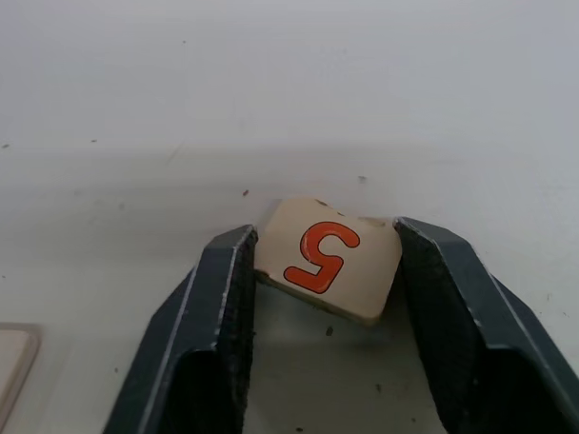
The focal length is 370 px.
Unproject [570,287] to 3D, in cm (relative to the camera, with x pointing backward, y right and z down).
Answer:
(-9.4, 7.1, 1.8)

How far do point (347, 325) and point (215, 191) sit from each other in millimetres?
54

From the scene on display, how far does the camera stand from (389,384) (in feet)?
0.264

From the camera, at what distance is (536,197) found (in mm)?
110

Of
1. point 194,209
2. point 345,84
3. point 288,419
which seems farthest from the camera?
point 345,84

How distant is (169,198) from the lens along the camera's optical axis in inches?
4.34

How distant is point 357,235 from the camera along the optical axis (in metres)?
0.098

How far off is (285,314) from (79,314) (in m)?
0.050

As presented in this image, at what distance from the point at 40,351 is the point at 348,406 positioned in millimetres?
70

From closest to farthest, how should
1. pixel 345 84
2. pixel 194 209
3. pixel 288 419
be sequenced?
pixel 288 419 < pixel 194 209 < pixel 345 84

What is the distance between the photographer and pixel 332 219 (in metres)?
0.102

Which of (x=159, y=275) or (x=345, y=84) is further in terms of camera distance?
(x=345, y=84)

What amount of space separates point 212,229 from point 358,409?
0.057 m

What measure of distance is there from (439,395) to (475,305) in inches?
0.84

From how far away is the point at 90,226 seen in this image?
0.104m

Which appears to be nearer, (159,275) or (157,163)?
(159,275)

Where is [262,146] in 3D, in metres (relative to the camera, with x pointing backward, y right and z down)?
(-0.123, -0.009, -0.023)

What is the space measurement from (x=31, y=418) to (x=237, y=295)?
0.050 m

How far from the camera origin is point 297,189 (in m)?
0.112

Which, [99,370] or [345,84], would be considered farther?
[345,84]

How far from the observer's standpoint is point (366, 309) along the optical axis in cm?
8.6

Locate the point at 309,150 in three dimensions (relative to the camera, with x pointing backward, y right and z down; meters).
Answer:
(-0.121, 0.006, -0.022)

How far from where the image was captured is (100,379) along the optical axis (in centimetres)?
8.1
